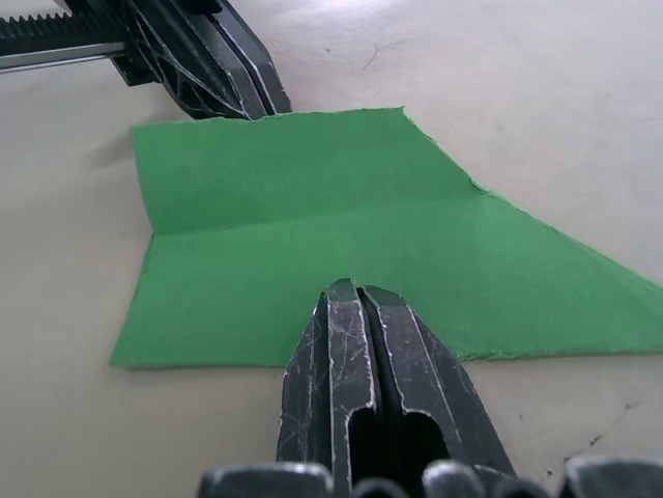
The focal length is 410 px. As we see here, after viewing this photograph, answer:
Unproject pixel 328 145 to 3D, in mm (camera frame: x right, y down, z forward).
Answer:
(-1, -31, 127)

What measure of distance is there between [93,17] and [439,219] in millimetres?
128

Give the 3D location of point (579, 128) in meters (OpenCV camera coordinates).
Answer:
(0.086, -0.041, 0.140)

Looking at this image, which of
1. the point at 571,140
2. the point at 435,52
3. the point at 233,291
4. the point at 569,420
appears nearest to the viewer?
the point at 569,420

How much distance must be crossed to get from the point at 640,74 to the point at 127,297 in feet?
0.65

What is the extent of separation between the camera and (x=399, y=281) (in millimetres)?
107

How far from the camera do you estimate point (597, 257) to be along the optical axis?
10.5 cm

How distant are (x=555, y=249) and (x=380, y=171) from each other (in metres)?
0.05

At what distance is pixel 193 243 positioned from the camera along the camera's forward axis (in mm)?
123

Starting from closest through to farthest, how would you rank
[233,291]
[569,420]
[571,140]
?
[569,420], [233,291], [571,140]

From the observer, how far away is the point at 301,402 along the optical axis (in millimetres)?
61

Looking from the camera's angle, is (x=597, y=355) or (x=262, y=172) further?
(x=262, y=172)

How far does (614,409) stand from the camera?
0.09 meters

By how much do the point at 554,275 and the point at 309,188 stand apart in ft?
0.24

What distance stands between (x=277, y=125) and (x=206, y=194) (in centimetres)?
3.0

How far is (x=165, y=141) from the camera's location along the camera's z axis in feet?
0.41

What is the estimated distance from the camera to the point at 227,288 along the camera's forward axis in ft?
0.36

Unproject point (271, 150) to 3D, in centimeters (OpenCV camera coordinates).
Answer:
(-1.8, -2.9, 12.4)

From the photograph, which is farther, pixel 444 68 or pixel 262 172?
pixel 444 68

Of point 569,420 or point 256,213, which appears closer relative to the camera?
point 569,420

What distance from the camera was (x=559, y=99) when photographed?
0.15 m

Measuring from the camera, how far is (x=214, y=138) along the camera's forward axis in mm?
123

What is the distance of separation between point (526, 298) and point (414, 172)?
1.99 inches
